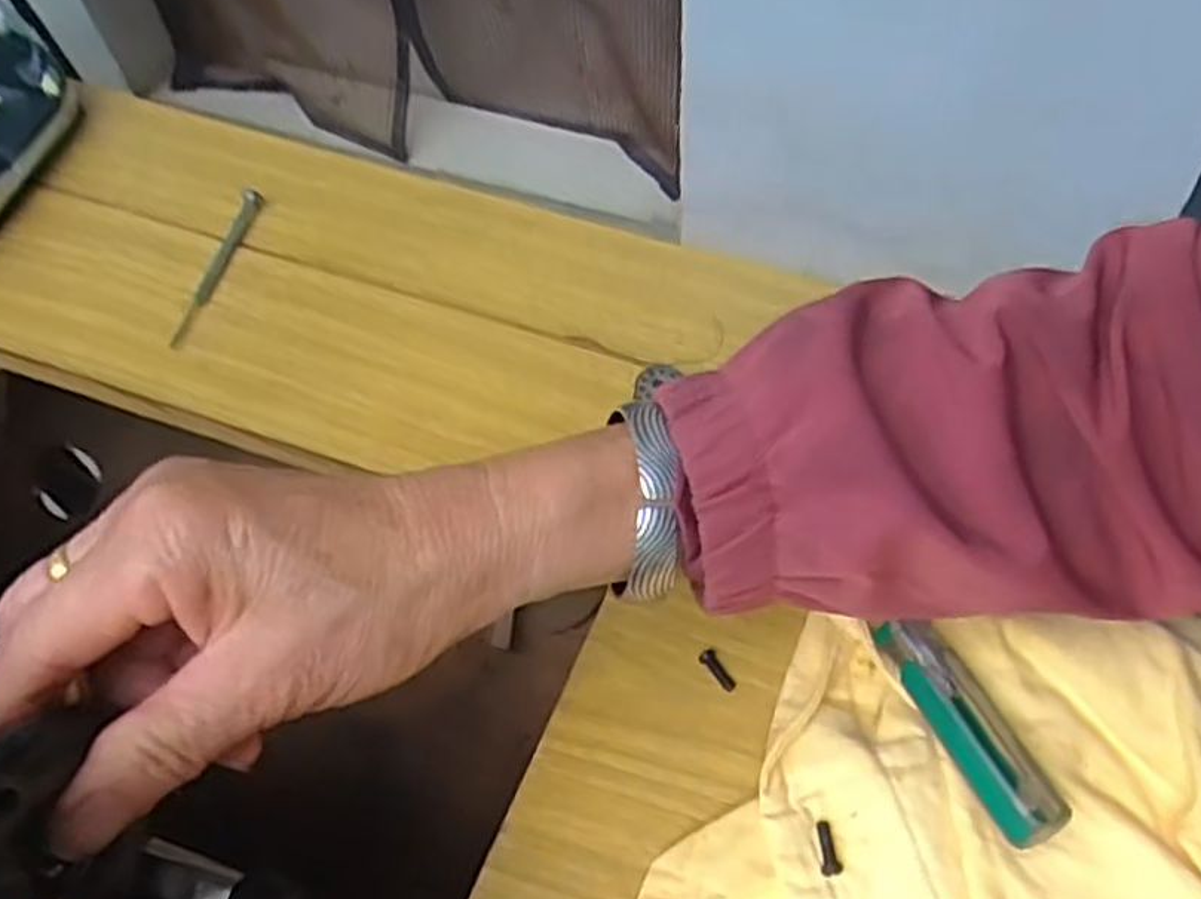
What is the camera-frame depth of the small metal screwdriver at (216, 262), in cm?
47.8
